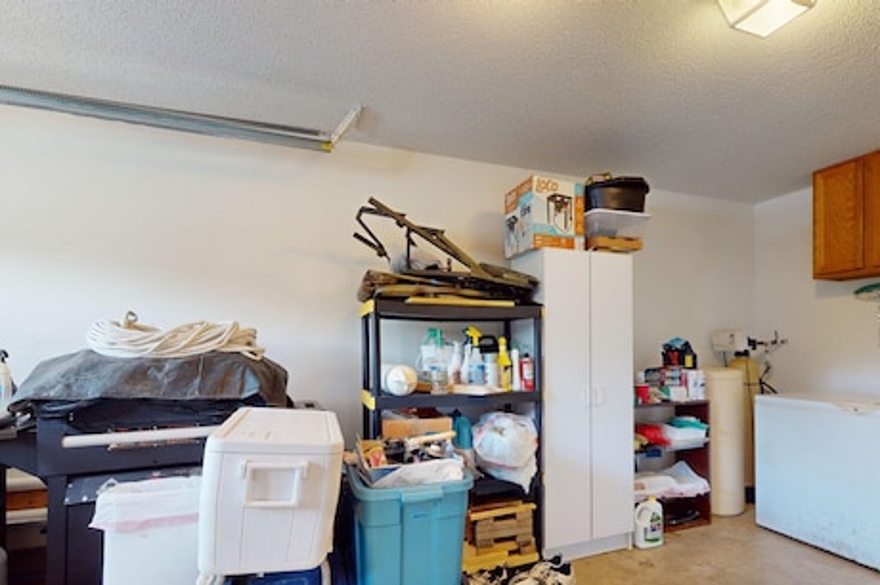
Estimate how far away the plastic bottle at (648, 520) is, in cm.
280.0
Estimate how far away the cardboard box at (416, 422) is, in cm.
216.2
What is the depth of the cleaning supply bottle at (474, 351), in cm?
249.6
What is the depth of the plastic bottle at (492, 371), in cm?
247.5
